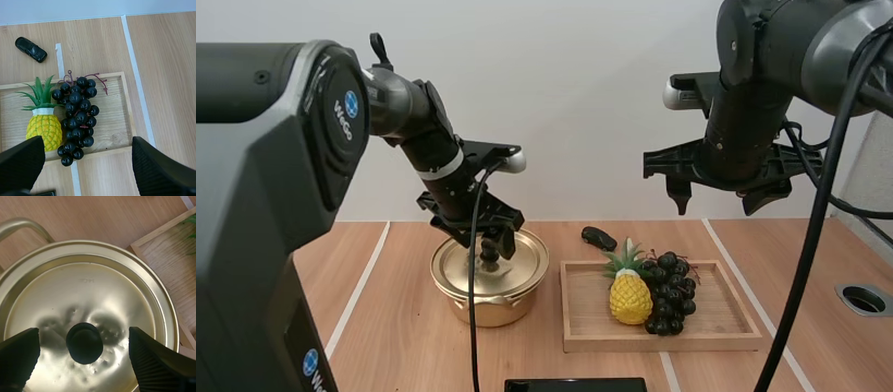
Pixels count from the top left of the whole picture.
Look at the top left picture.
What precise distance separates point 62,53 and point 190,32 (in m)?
0.326

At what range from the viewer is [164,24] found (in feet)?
1.290

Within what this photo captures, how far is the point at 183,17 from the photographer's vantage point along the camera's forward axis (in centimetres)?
40.2

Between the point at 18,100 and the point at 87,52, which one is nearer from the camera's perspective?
the point at 18,100

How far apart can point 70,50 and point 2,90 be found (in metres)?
0.161

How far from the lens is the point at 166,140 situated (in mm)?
330

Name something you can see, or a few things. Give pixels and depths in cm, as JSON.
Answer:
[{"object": "grapes", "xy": [76, 118], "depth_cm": 27.0}, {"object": "car", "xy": [31, 49], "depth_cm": 33.5}]

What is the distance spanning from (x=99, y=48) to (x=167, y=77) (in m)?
0.172

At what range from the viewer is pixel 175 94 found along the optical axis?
0.354m

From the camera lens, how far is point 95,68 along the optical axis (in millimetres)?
357

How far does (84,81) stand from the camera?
29.4 centimetres

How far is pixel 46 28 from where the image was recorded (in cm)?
37.1

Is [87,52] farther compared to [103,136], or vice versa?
[87,52]

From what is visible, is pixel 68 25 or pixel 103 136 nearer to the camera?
pixel 103 136

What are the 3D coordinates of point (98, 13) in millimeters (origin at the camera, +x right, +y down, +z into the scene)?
(3, -201, 377)

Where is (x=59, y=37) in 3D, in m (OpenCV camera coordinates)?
(-0.087, -0.139, 0.368)

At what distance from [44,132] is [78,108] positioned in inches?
2.64

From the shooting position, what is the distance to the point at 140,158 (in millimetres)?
94
